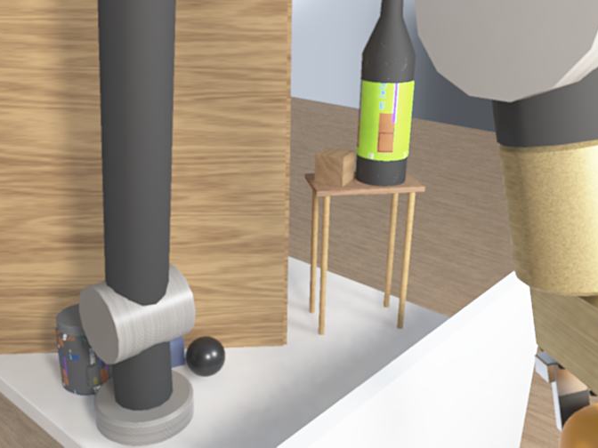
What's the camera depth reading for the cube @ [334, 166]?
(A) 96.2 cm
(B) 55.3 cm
A
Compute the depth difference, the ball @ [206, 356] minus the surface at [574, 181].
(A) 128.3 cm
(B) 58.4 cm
B
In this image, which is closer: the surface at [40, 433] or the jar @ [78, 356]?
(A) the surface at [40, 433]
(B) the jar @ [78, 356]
B
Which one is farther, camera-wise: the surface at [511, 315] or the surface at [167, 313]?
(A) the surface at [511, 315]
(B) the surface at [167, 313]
A
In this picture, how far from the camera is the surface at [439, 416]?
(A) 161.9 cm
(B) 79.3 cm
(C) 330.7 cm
B
